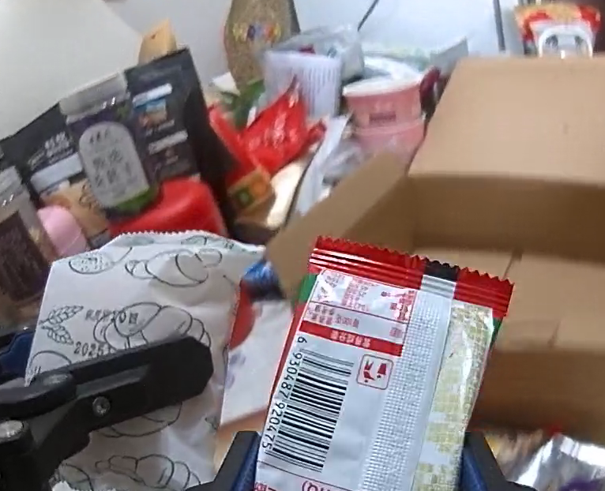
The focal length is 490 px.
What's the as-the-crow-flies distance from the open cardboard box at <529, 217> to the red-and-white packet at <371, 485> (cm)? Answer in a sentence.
The open cardboard box at <529, 217> and the red-and-white packet at <371, 485> sit about 41.2 centimeters from each other.

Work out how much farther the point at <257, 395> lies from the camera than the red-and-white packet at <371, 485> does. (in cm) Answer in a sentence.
Depth-wise, the point at <257, 395> exceeds the red-and-white packet at <371, 485> by 28.8 centimeters.

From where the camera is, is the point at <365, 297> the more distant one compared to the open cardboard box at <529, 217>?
nope

